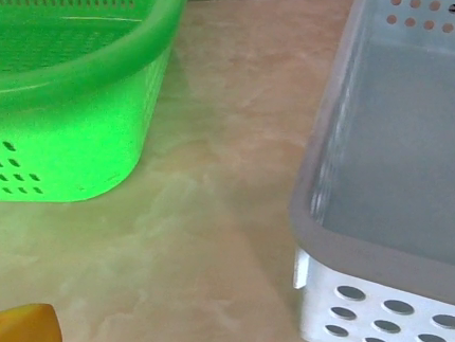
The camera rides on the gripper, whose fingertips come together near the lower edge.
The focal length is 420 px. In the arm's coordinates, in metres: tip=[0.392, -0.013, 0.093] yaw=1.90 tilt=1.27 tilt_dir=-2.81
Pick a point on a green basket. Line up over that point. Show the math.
Green basket: at (54, 69)
Spot straight below the gripper: below the picture
Gap right in the picture ≈ -0.069 m
Gap up in the picture ≈ 0.075 m
Picture right, in the arm's axes = (cos(yaw), sin(yaw)) = (cos(1.90), sin(1.90)) = (-0.323, 0.946)
Picture up, in the arm's axes = (-sin(yaw), cos(yaw)) = (-0.946, -0.323)
Move = gap right × picture right + gap up × picture up = -0.069 × (-0.323, 0.946) + 0.075 × (-0.946, -0.323) = (-0.049, -0.089) m
Target = tip + move = (0.392, -0.013) + (-0.049, -0.089) = (0.343, -0.102) m
Length of the move = √((-0.049)² + (-0.089)²) = 0.102 m
Lined up before moving (within 0.02 m)? 0.102 ≥ 0.02, so no
